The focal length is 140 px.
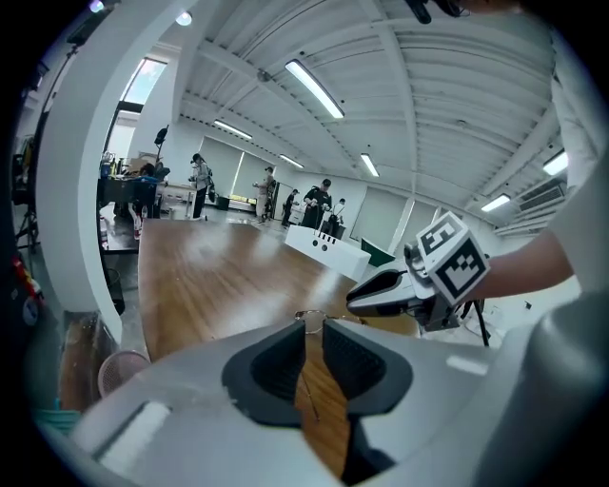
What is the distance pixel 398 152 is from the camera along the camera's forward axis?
8.312ft

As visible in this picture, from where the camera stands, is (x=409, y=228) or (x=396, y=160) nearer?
(x=396, y=160)

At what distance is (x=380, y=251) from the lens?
4.067 metres

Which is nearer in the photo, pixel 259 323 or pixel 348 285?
pixel 259 323

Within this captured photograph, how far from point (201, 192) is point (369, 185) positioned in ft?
15.251

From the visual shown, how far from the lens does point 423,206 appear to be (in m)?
3.557

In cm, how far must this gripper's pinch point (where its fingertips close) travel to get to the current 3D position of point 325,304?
26.3

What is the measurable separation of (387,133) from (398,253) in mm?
3301

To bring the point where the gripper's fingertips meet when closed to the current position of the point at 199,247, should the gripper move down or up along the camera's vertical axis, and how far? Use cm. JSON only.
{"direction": "up", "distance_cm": 5.0}

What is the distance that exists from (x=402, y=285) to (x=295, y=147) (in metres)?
5.195

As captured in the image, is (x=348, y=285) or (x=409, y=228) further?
(x=409, y=228)

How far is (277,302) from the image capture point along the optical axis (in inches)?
11.82

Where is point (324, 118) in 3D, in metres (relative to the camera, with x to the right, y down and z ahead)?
(0.305, -2.607, 2.342)

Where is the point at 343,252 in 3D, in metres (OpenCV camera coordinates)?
(0.534, 0.090, 2.156)

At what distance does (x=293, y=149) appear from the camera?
13.620ft

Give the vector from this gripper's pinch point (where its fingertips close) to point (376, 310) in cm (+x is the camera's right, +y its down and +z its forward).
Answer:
(9.0, 4.0, 7.9)

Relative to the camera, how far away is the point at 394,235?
402.6 centimetres

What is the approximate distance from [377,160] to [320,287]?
4085 mm

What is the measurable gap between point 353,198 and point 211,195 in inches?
158.04

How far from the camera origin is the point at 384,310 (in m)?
0.182

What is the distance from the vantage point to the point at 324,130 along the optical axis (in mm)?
2677

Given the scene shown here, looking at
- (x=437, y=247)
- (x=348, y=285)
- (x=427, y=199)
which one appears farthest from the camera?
(x=427, y=199)

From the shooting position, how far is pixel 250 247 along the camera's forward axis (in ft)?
1.771

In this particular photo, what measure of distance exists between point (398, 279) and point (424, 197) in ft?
16.139

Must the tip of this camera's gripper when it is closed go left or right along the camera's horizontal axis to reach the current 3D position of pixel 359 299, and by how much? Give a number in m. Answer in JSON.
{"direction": "right", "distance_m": 0.070}

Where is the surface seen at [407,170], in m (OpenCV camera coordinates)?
(2.422, -1.869, 2.888)

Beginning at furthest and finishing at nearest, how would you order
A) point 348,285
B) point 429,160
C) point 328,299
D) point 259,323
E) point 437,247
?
point 429,160 → point 348,285 → point 328,299 → point 259,323 → point 437,247
